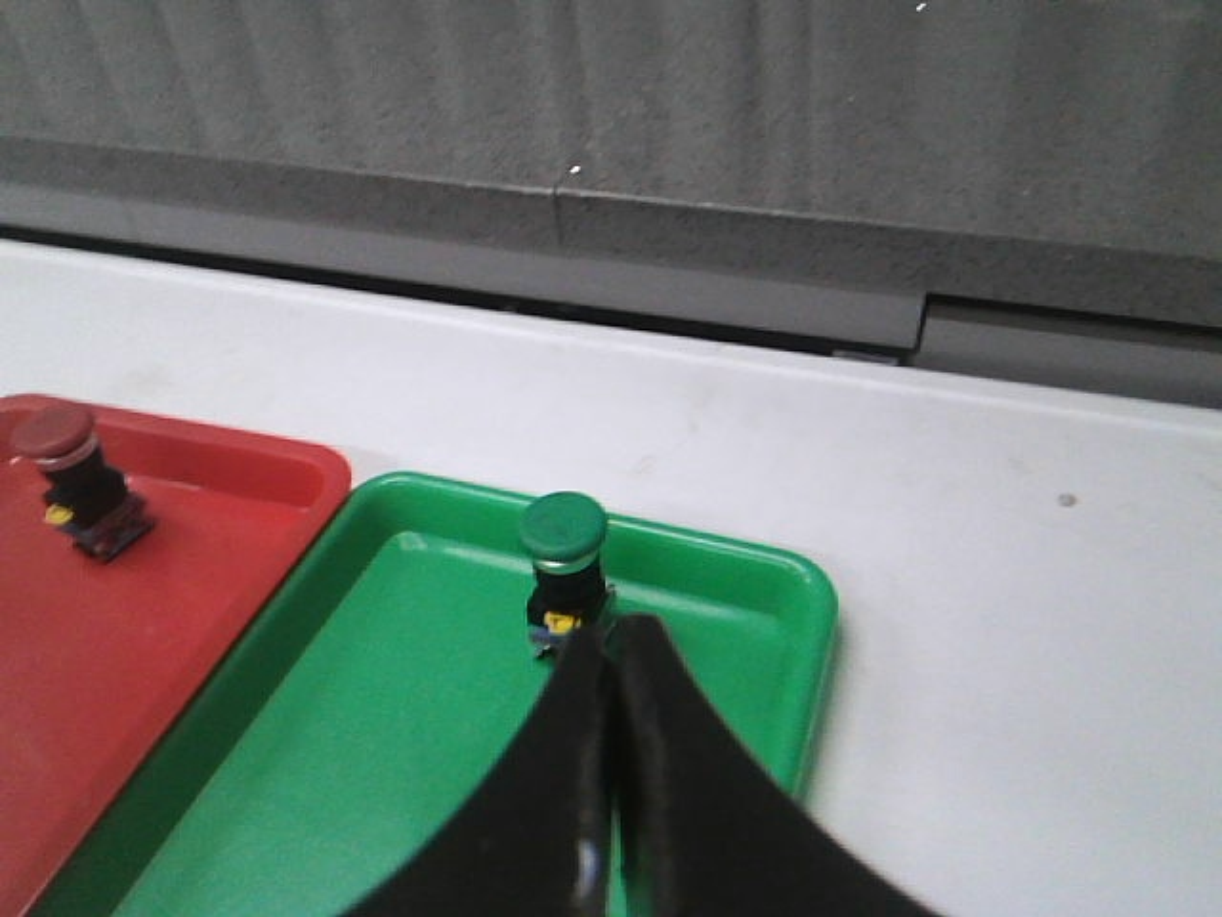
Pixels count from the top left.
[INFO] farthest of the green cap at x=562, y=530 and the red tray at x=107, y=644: The red tray
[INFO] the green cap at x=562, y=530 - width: 0.03m
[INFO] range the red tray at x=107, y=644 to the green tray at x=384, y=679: 0.14m
